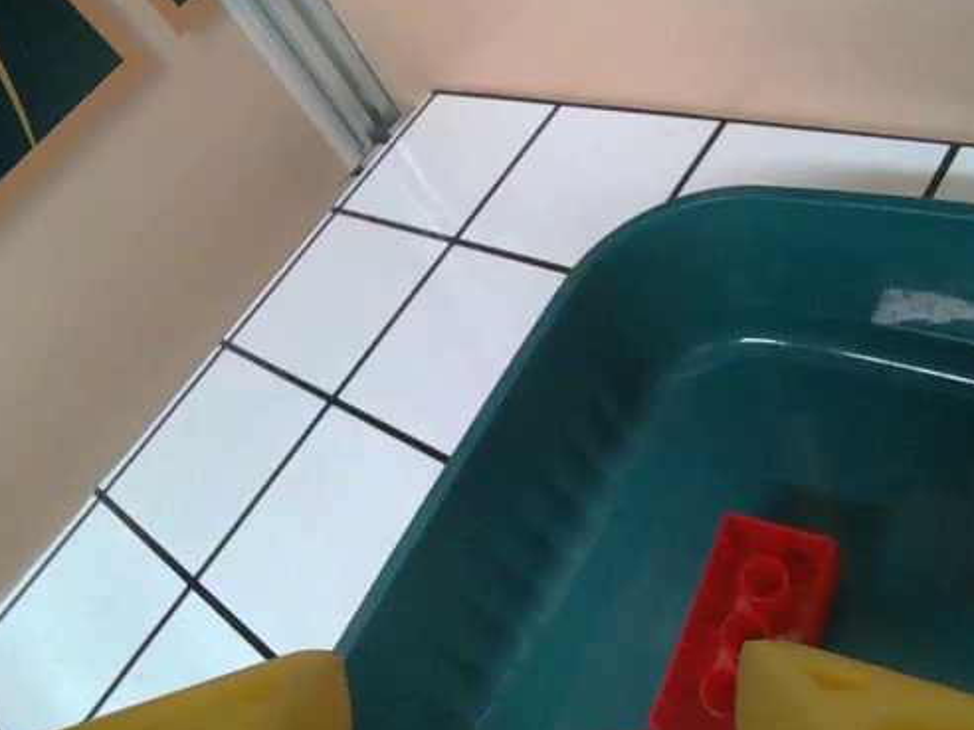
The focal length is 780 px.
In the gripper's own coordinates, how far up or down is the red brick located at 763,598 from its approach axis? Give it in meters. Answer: down by 0.069
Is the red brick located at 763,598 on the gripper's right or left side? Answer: right
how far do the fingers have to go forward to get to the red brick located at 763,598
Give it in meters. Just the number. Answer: 0.096
